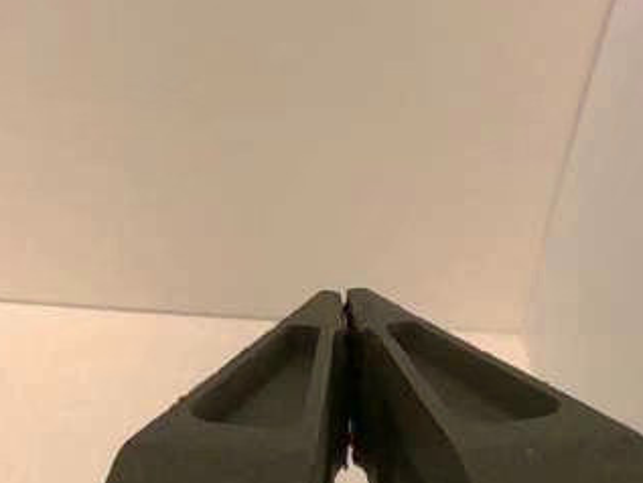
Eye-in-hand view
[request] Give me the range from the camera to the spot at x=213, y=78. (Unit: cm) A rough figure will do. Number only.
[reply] 52
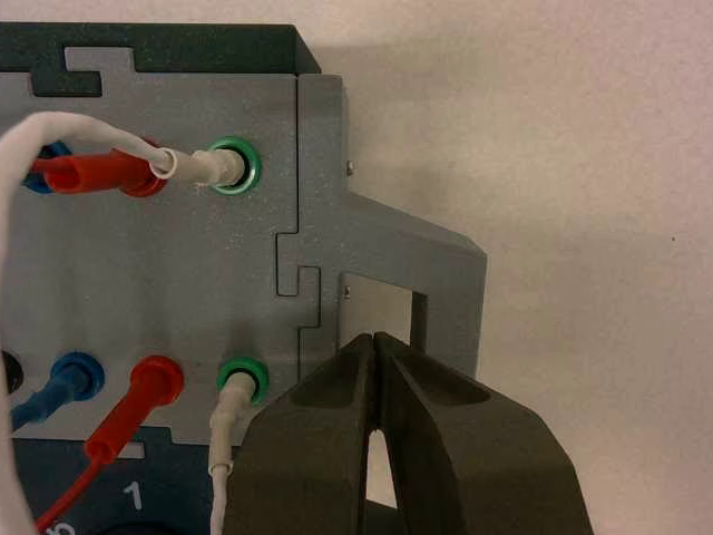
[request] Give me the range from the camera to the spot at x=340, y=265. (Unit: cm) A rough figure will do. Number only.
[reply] 12
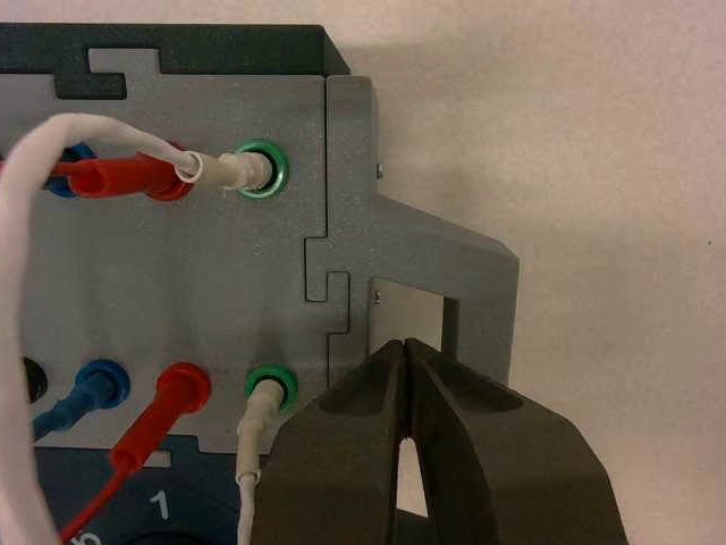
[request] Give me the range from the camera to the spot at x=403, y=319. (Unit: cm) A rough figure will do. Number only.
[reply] 20
